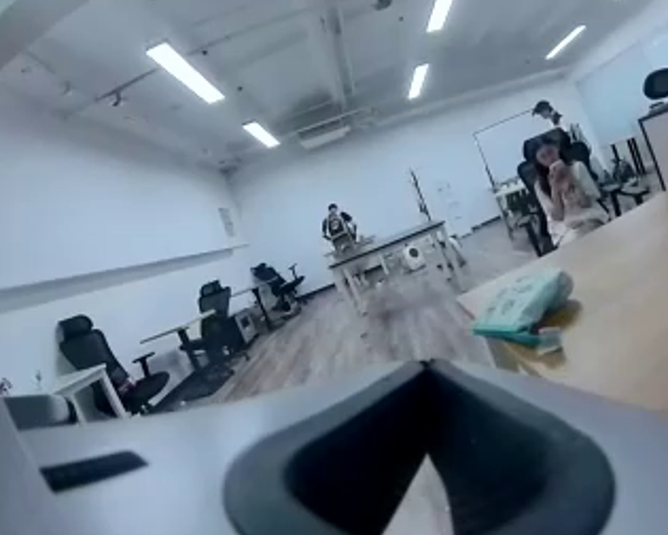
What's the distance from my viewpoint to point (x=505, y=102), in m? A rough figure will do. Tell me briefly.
4.9 m or so.
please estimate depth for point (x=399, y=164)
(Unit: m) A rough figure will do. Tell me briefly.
Depth: 5.6 m.
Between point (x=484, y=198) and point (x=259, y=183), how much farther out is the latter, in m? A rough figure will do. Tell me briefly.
1.0 m, approximately.
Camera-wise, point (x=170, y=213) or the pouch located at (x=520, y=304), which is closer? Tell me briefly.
That's the pouch located at (x=520, y=304).
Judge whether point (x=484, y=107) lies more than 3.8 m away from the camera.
Yes
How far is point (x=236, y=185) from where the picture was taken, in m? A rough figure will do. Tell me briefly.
6.4 m, roughly.
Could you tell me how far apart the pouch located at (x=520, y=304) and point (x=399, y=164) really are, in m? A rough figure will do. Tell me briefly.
I get 5.6 m.
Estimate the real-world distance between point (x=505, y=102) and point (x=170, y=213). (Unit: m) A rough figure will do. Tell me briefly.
It's about 6.0 m.
